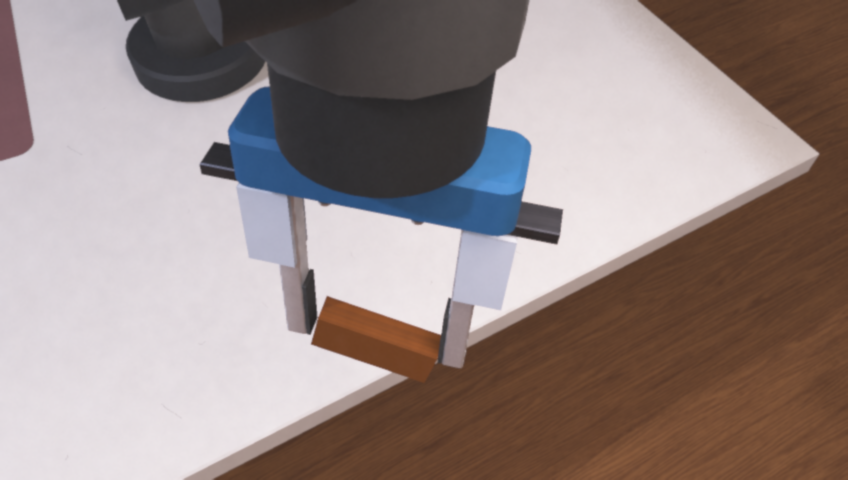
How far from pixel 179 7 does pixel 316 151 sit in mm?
541

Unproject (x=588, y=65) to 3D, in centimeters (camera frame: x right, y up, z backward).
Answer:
(17.6, 18.7, -76.5)

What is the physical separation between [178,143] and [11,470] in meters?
0.326

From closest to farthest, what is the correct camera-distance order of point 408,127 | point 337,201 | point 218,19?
point 218,19
point 408,127
point 337,201

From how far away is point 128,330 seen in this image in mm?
582

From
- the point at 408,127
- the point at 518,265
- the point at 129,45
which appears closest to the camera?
the point at 408,127

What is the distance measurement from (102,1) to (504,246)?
75.7 centimetres

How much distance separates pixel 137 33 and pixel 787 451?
1127 mm

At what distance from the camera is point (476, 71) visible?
7.29 inches

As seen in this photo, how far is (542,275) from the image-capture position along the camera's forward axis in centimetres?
61.1

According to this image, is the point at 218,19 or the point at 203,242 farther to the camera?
the point at 203,242

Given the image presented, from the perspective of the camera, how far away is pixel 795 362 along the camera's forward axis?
4.096 feet

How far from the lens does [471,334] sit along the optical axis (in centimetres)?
58.6

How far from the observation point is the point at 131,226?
0.643 m

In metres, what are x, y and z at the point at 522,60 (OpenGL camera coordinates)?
(0.106, 0.194, -0.770)

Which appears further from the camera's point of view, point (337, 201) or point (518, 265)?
point (518, 265)

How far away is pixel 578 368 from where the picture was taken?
4.080 ft

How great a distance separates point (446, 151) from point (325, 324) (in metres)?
0.137

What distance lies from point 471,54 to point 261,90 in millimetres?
101

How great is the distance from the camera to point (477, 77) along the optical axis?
18.7 cm

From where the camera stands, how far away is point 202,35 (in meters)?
0.706

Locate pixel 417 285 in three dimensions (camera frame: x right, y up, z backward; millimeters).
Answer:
(-6, -39, -606)
